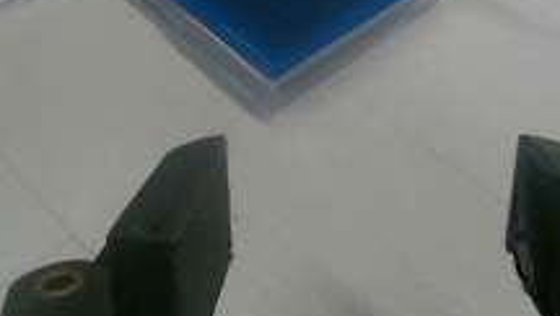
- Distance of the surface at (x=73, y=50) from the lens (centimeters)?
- Approximately 19.2 centimeters.
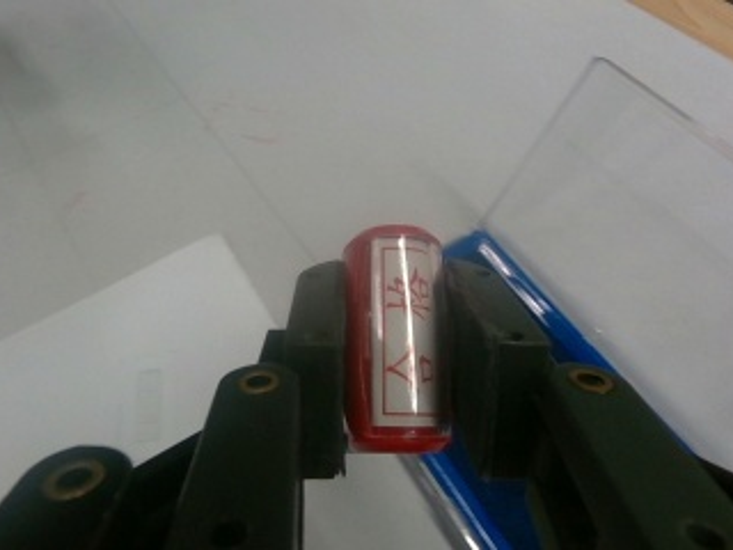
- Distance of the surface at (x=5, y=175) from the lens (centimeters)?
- Approximately 25.8 centimeters.
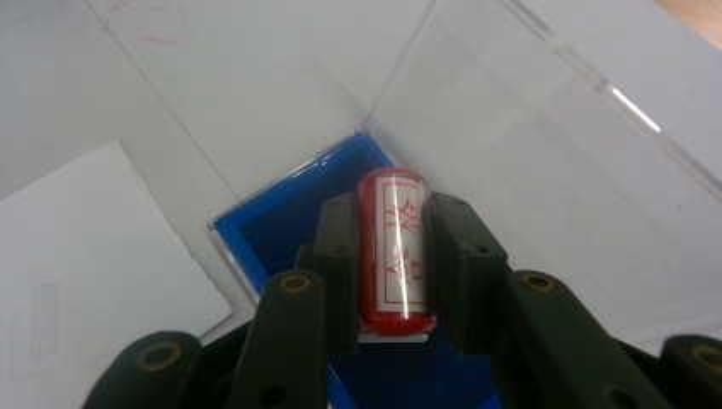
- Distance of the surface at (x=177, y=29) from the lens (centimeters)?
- Approximately 21.3 centimeters.
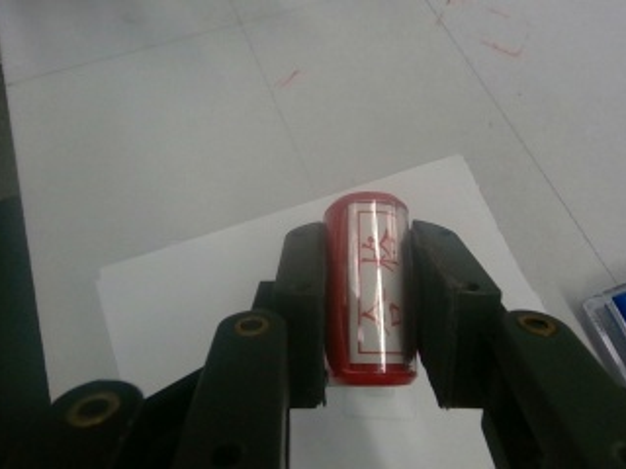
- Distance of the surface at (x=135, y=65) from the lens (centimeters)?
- Approximately 19.3 centimeters.
